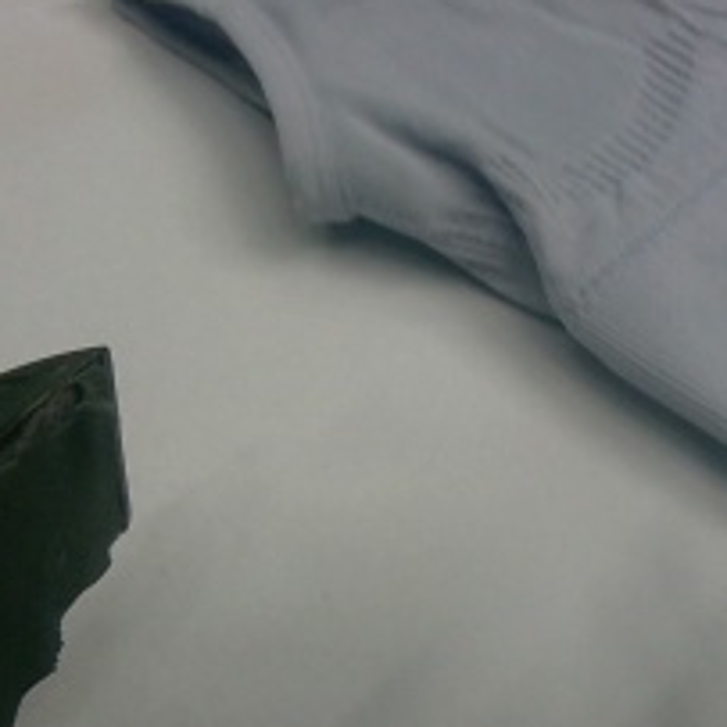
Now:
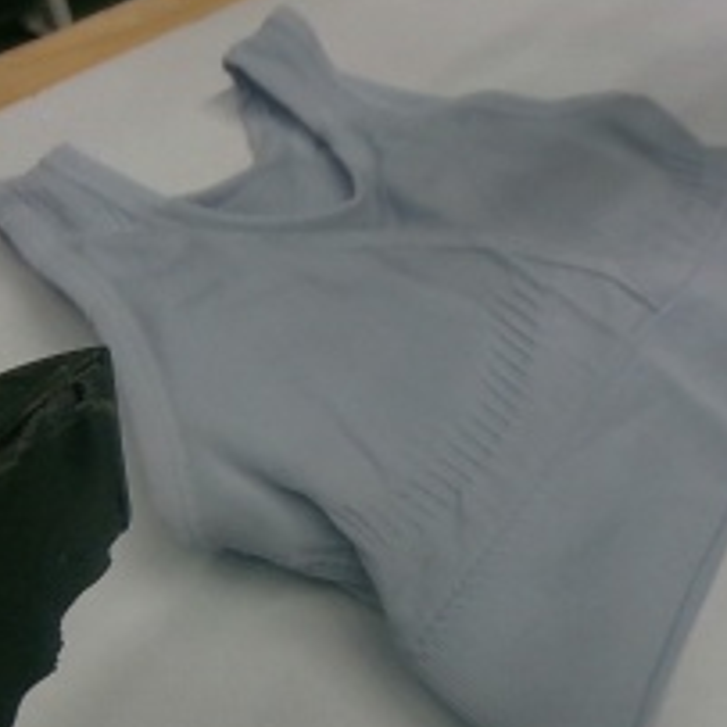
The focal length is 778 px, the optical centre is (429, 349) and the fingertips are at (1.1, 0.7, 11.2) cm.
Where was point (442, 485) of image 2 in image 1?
[598, 175]
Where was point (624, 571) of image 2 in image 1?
out of view
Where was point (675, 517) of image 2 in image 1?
out of view
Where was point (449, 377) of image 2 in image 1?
[602, 93]
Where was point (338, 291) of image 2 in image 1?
[481, 15]
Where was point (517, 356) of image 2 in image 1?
[673, 87]
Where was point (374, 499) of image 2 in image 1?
[529, 166]
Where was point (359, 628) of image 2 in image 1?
[494, 317]
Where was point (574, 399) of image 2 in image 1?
out of view
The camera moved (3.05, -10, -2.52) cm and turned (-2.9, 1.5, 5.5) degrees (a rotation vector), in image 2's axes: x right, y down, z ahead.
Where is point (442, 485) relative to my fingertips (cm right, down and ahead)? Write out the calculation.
In image 1: (598, 175)
Lens distortion: small
Corrected for the turn = (598, 175) rotated by (2.9, -1.5, -5.5) degrees = (559, 120)
Parallax in y = 120 - 485 = -365 px
Pixels from centre = 120 - 349 = -229 px
Depth = (focal length * move down - pixels from centre * move ahead) / parallax = (778 * (-10) - (-229) * (-2.52)) / (-365) = (-7780 - 577.08) / (-365) = -8357.08 / (-365) = 22.9 cm
Right of the camera = (x - centre x) * depth / focal length = (442 - 429) * 22.9 / 778 = 0.4 cm
Down from the camera = (y - centre y) * depth / focal length = (485 - 349) * 22.9 / 778 = 4.0 cm
Offset = (right, down, depth) - fingertips = (0.4, 4.0, 22.9) - (1.1, 0.7, 11.2) = (-0.7, 3.3, 11.7) cm
Between the fingers? no
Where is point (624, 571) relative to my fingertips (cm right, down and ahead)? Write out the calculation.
In image 1: out of view, so can't triangulate
Depth ≈ 22.6 cm
Right of the camera = (x - centre x) * depth / focal length = (624 - 429) * 22.6 / 778 = 5.7 cm
Down from the camera = (y - centre y) * depth / focal length = (571 - 349) * 22.6 / 778 = 6.4 cm
Offset = (right, down, depth) - fingertips = (5.7, 6.4, 22.6) - (1.1, 0.7, 11.2) = (4.6, 5.7, 11.4) cm
Between the fingers? no
